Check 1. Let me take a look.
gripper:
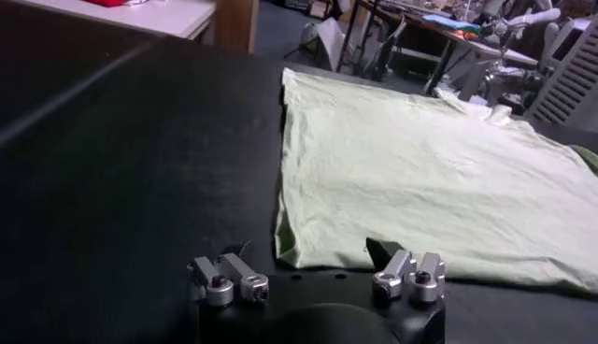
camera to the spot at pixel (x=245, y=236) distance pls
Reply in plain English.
The spot at pixel (x=245, y=236) sits about 258 millimeters away.
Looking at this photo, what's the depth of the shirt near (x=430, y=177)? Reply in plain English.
Roughly 388 millimeters from the viewpoint.
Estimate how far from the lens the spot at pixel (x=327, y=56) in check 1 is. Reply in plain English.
3356 millimeters from the camera.
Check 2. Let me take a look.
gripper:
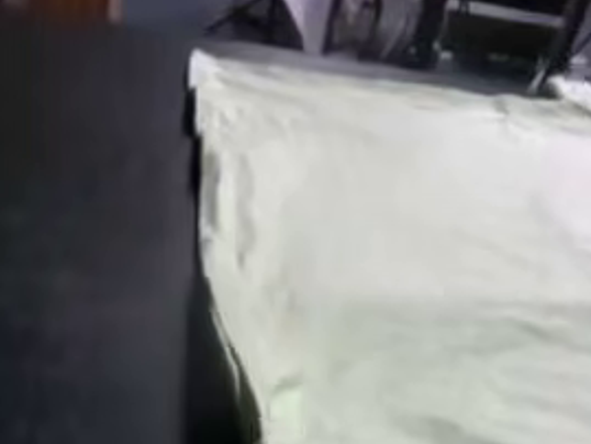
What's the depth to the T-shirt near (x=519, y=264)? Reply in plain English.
Close to 393 millimeters.
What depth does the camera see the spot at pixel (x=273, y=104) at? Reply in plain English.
Looks like 526 millimeters.
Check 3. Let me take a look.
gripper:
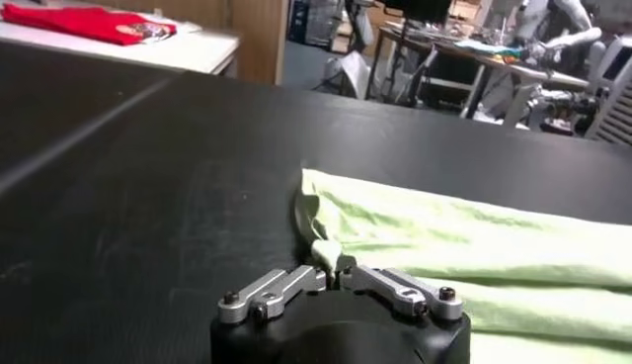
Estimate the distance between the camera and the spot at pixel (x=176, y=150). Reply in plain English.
Approximately 330 millimeters.
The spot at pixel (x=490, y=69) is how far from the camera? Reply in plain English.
Its depth is about 2212 millimeters.
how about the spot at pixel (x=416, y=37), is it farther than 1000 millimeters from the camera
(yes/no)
yes
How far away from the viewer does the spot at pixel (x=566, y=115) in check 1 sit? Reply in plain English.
1261 millimeters or so.
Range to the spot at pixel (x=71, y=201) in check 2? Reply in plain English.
Somewhere near 368 millimeters.
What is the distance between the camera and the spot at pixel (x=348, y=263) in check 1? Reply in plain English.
Somewhere near 249 millimeters.
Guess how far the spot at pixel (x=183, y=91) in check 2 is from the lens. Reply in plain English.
It's roughly 527 millimeters from the lens.
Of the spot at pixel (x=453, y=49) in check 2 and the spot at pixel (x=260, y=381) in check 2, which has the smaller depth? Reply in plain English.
The spot at pixel (x=260, y=381) in check 2, by the look of it.
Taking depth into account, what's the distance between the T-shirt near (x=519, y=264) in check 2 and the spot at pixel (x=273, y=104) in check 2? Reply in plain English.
They're about 217 millimeters apart.
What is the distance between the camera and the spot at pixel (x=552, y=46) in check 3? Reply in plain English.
2276 millimeters, roughly.
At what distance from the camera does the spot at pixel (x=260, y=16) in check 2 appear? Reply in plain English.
Estimated at 3765 millimeters.
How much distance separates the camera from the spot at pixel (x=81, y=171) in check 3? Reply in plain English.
Somewhere near 275 millimeters.
